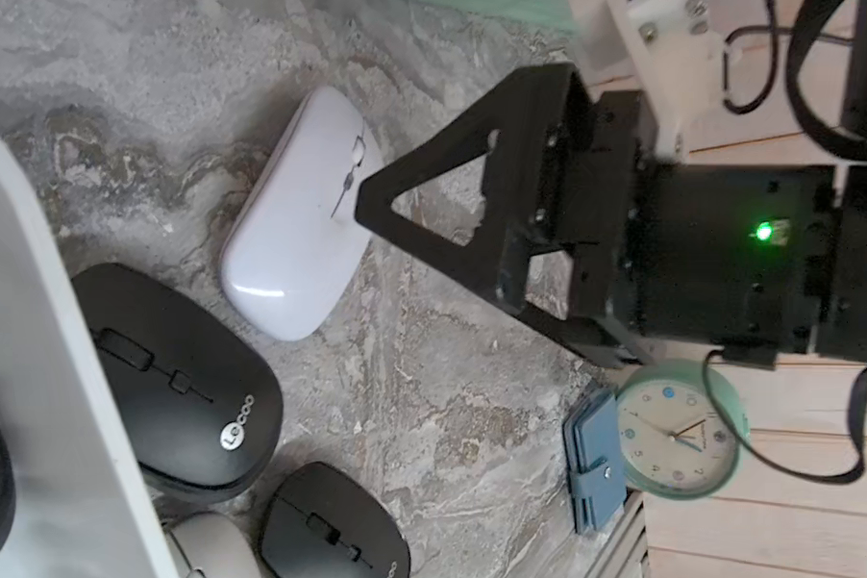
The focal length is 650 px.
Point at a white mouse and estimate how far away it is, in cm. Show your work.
Location: (296, 244)
Edge pixels: (254, 325), (363, 119)
Apparent size = sqrt((363 - 254)^2 + (325 - 119)^2) = 233 px
Real size: about 10.4 cm
Depth = focal length * real size / apparent size = 650 * 10.4 / 233 = 29.0 cm
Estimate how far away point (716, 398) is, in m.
0.56
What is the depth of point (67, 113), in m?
0.21
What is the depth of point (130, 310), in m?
0.21
